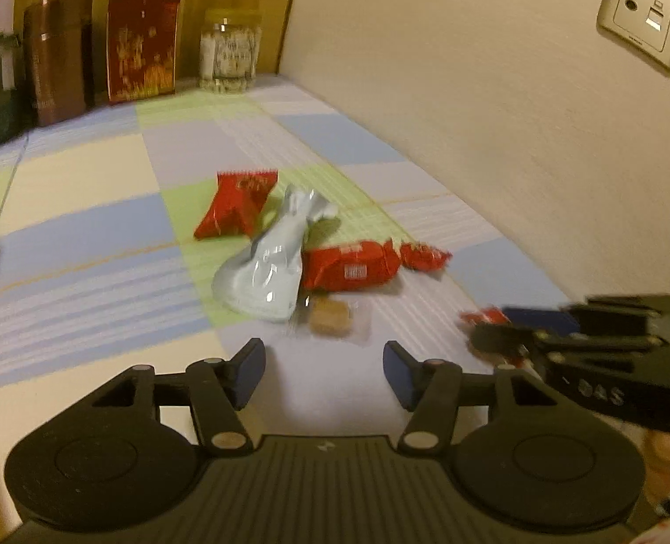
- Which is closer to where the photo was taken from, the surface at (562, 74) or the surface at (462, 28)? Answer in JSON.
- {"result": "surface at (562, 74)"}
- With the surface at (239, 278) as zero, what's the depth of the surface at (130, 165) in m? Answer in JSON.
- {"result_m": 0.080}
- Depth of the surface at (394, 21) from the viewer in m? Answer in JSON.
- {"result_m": 0.339}
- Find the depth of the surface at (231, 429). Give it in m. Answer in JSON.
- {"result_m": 0.064}
